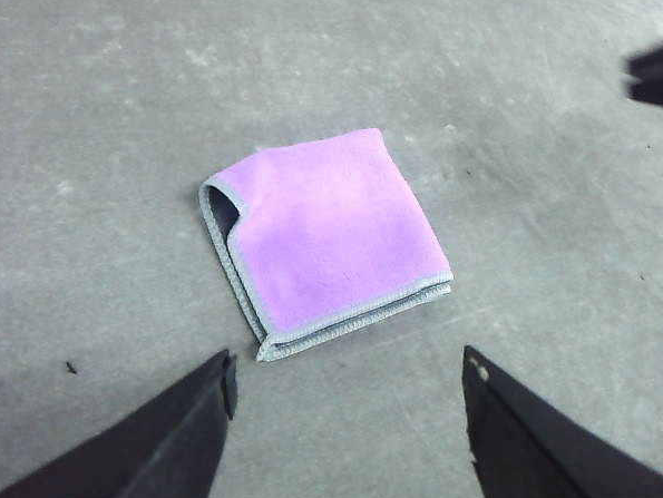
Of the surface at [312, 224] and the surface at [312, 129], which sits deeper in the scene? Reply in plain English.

Looks like the surface at [312, 129].

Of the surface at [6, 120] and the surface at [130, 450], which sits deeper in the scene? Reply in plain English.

Looks like the surface at [6, 120].

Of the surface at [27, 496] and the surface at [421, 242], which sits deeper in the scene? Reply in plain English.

Looks like the surface at [421, 242].

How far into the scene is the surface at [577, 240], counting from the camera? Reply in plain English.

I'd say 0.419 metres.

